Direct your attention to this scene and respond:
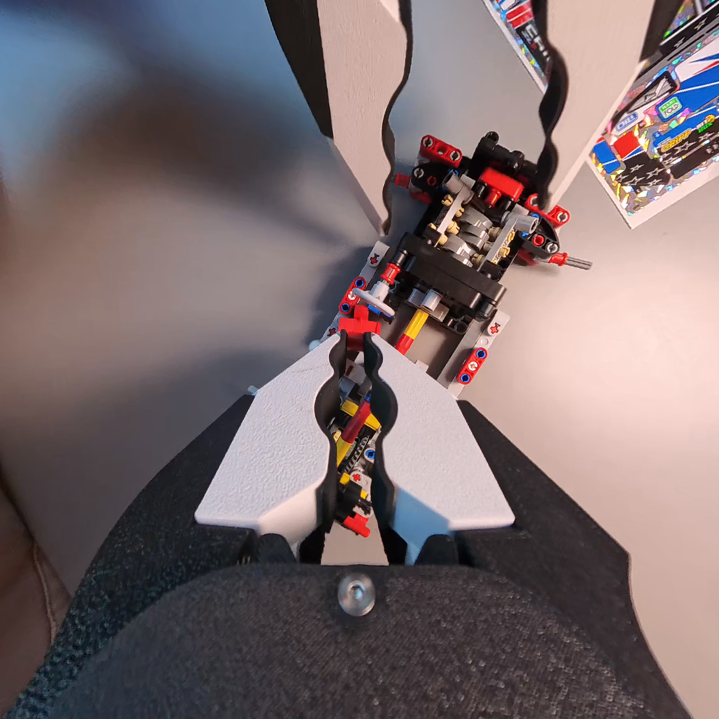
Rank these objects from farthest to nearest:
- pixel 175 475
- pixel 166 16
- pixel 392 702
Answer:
pixel 166 16 > pixel 175 475 > pixel 392 702

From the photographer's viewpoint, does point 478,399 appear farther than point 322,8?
Yes

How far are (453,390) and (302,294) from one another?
112 millimetres

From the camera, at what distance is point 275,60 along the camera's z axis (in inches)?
8.17

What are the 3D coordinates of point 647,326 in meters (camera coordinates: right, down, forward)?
(0.170, -0.019, 0.193)

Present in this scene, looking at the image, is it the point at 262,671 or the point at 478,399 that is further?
the point at 478,399

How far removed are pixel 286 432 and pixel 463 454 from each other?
4.4 cm

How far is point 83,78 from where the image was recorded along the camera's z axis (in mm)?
220

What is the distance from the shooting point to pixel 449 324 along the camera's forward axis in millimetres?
189

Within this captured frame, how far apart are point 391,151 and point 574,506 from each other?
5.30 inches

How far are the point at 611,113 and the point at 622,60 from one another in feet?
0.061

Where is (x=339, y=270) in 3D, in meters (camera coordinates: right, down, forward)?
(-0.013, -0.057, 0.209)

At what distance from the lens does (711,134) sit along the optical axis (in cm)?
18.3

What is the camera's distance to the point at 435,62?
0.199 meters

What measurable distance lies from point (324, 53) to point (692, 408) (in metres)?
0.257

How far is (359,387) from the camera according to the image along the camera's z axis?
0.175 meters

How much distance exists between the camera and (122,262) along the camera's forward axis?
0.223 meters

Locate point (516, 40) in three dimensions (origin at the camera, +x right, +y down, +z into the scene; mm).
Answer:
(91, -185, 193)

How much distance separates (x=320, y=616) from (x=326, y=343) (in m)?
0.087

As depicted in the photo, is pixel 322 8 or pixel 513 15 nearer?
pixel 322 8

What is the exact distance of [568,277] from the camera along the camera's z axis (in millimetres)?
196

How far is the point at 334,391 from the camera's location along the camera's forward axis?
0.335ft

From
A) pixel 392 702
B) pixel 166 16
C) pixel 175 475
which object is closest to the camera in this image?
pixel 392 702
